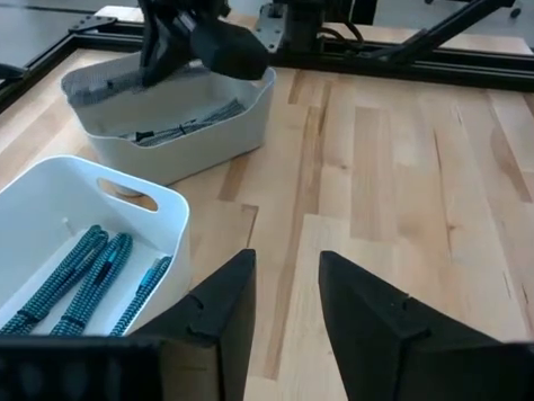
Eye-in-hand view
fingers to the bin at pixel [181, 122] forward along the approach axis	36.3 centimetres
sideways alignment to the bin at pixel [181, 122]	Left 9.6 centimetres
